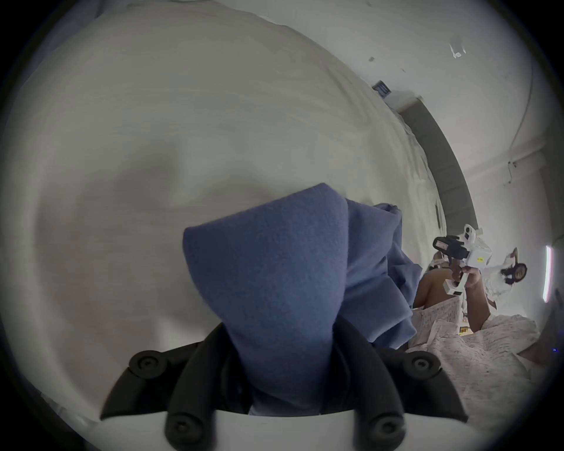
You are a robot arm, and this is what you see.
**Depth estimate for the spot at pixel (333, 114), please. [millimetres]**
234 mm

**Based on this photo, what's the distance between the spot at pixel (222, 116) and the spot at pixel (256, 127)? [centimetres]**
3.3 cm

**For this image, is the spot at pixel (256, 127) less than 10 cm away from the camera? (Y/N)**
N

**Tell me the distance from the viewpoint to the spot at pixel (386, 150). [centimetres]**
36.4 cm

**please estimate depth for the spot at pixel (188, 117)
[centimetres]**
10.4 cm

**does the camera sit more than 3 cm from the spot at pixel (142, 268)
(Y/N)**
Y

